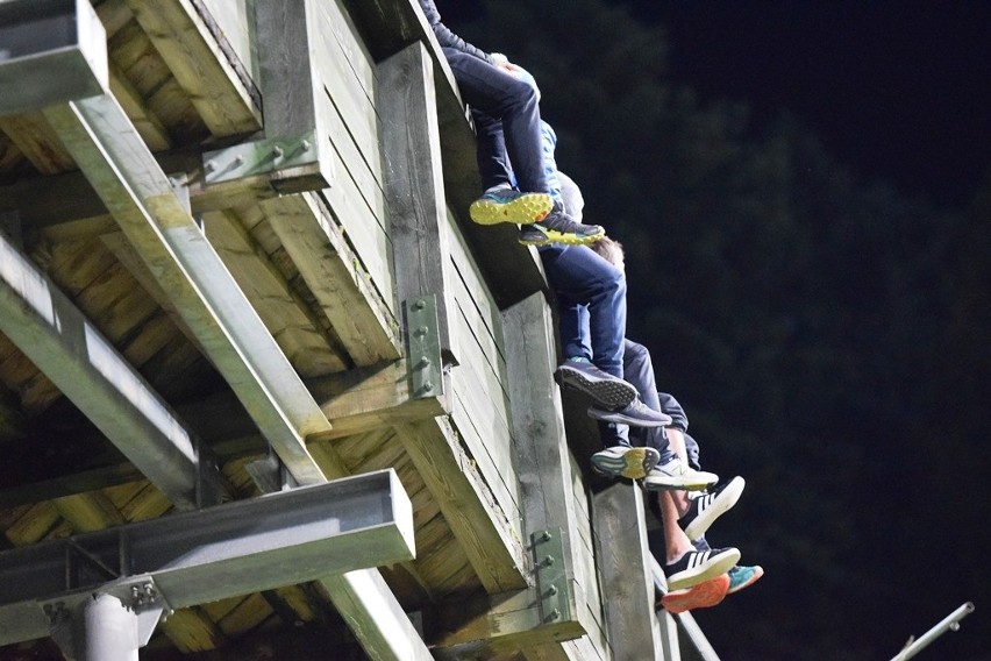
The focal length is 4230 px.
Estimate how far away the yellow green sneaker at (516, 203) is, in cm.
1559.4
